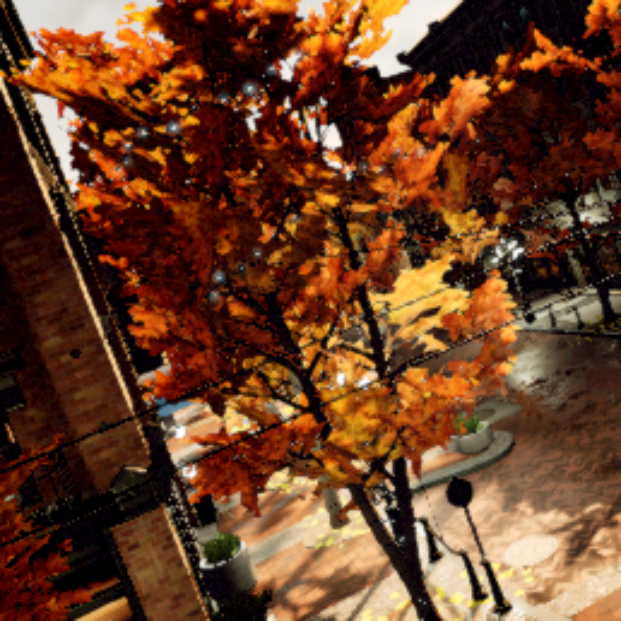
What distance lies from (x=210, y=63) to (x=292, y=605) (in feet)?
33.3

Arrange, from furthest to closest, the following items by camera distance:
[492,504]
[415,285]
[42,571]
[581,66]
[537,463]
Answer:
1. [581,66]
2. [537,463]
3. [492,504]
4. [415,285]
5. [42,571]

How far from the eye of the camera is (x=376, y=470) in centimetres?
1202

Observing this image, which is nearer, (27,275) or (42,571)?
(42,571)

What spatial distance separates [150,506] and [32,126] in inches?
346

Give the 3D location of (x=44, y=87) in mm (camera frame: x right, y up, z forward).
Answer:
(-3650, 3136, 10956)

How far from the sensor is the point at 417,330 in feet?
41.1

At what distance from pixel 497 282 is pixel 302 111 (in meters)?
4.00

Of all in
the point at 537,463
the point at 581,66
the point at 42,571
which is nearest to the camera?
the point at 42,571

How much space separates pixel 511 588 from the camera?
501 inches

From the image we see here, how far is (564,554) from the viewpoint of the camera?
13031 mm

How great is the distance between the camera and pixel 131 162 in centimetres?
1077

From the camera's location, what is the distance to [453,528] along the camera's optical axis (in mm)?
15804

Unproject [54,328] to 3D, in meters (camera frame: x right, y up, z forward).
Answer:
(-3.62, -0.22, 11.48)

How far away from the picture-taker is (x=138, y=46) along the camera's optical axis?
11751 millimetres

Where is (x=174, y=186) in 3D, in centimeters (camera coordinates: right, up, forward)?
(-181, 173, 1067)

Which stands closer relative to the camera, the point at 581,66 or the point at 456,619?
the point at 456,619

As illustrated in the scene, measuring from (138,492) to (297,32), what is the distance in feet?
22.5

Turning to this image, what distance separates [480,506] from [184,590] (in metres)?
7.05

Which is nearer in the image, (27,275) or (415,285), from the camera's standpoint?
(27,275)

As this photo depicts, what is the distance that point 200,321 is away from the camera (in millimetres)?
10060

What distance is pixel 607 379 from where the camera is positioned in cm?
2101

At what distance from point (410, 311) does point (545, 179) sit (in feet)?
45.7
